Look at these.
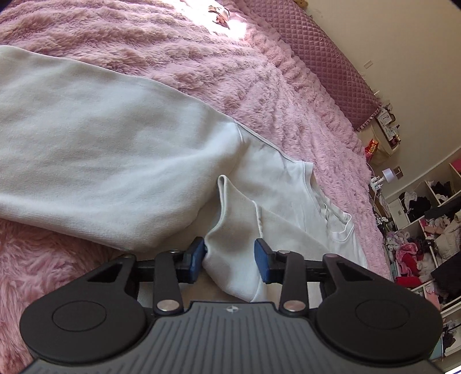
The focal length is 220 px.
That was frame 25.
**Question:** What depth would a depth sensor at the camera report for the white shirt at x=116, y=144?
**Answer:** Looks like 153 millimetres.

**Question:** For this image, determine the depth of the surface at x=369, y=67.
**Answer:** Around 1480 millimetres.

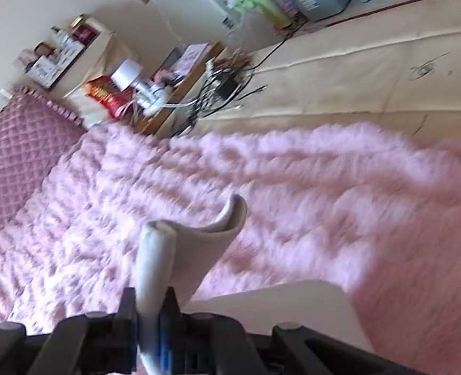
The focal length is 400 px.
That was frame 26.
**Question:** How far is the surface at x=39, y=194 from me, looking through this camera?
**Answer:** Somewhere near 1635 millimetres.

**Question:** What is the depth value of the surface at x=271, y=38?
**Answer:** It's about 2261 millimetres away.

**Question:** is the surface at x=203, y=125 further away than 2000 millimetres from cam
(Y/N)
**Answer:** N

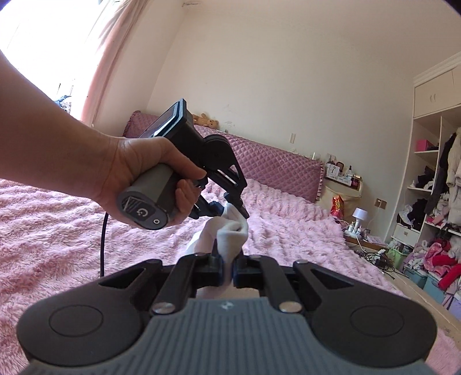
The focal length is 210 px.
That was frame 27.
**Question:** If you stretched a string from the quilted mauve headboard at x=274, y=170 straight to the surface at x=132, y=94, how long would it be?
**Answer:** I'd say 1610 millimetres.

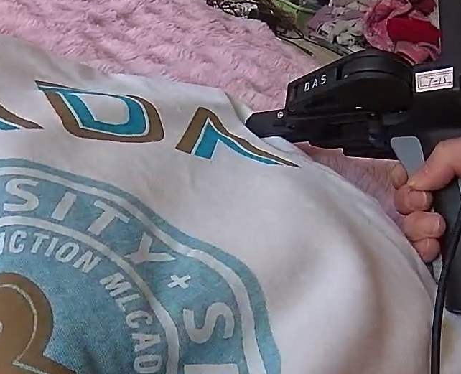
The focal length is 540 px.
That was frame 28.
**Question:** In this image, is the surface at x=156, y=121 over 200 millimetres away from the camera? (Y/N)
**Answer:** Y

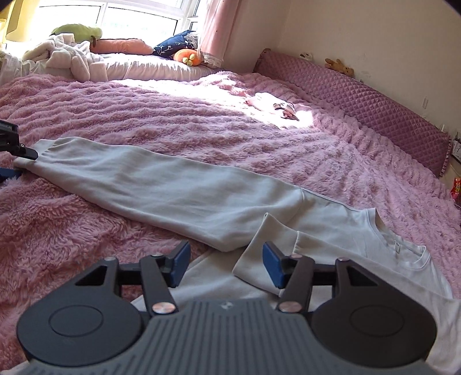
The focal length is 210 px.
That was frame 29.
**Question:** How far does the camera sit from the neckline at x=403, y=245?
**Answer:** Estimated at 334 millimetres.

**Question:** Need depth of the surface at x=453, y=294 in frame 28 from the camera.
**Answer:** It's roughly 259 millimetres from the lens.

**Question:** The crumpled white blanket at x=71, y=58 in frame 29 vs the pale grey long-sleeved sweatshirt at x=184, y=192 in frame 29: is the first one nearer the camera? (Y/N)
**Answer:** N

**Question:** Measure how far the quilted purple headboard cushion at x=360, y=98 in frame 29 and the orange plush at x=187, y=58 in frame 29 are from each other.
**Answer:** They're about 1433 millimetres apart.

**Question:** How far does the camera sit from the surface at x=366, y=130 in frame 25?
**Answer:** It's about 1623 millimetres away.

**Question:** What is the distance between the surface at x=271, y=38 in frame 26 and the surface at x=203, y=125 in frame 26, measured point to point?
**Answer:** About 1386 millimetres.

